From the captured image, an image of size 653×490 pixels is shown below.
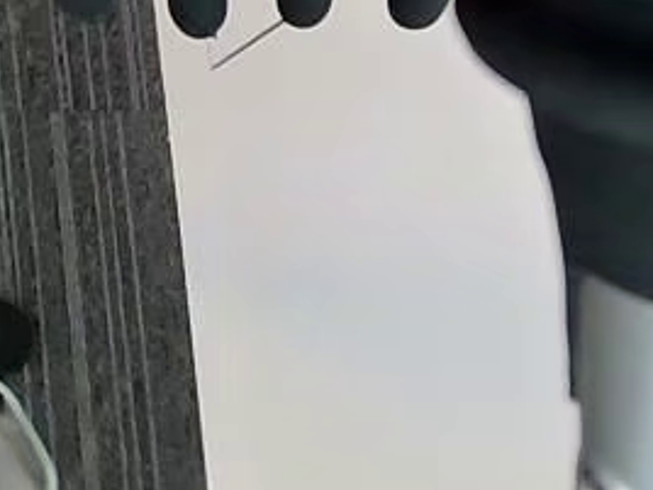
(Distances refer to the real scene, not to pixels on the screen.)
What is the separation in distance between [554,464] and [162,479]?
0.402 meters

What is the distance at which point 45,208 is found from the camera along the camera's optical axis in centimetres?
64.2

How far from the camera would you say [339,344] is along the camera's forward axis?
50.7 cm

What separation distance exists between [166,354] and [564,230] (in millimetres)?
656

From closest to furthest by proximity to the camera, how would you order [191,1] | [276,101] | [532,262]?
1. [191,1]
2. [532,262]
3. [276,101]

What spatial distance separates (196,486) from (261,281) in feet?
0.724

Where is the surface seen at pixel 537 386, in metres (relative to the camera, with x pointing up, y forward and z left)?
(-0.066, 0.374, -0.100)

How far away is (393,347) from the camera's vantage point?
1.511 ft

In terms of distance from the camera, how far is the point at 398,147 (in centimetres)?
43.8

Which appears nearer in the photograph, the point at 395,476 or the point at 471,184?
the point at 471,184

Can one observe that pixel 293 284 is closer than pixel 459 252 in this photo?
No

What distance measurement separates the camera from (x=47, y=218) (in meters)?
0.642

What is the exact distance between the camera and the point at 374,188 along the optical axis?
1.514 feet

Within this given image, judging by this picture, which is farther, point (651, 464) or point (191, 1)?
point (191, 1)

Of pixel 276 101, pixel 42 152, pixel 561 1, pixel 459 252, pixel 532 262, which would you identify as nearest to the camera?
pixel 561 1

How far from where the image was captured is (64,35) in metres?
0.666

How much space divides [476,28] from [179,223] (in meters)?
0.660

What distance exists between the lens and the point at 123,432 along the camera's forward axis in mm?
658

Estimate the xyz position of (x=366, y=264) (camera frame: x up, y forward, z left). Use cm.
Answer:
(-1.1, 47.3, -2.5)

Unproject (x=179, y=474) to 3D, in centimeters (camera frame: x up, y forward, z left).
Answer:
(-19.7, 68.1, 12.9)

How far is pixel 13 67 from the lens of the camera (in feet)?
2.095

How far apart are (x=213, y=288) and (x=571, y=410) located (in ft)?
1.187

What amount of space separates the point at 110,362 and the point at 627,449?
0.635 meters
